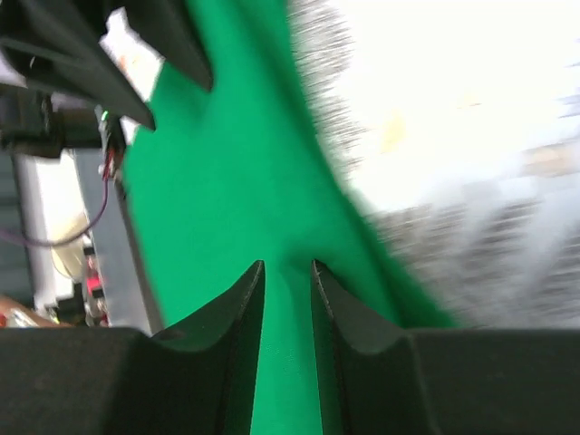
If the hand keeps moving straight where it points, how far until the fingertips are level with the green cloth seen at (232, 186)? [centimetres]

The green cloth seen at (232, 186) is 6.1 centimetres ahead.

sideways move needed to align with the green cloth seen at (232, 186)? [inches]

Estimate: 1.2 inches to the left.

